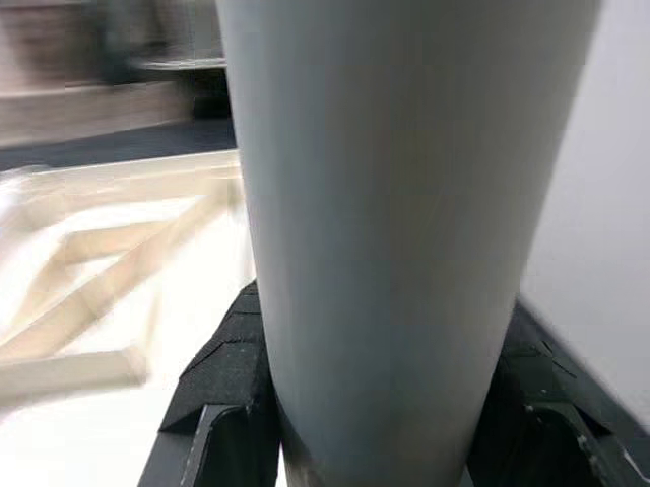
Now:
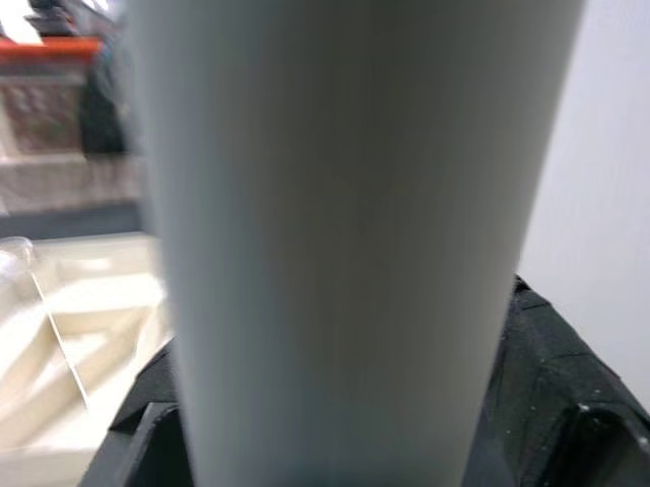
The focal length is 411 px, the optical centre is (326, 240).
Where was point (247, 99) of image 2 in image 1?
out of view
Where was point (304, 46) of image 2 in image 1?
out of view
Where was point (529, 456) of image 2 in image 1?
on the gripper
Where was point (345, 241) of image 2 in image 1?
out of view
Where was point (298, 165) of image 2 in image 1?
out of view
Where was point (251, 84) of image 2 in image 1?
out of view
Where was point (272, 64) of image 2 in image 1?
out of view
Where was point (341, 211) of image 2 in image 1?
out of view
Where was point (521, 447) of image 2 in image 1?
on the gripper
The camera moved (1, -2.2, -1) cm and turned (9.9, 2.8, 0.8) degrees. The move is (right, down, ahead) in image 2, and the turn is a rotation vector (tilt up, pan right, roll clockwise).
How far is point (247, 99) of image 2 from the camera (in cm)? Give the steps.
Match in image 1: out of view, so can't triangulate
Depth ≈ 4.0 cm
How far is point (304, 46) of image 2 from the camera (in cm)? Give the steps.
Match in image 1: out of view, so can't triangulate
Depth ≈ 3.7 cm
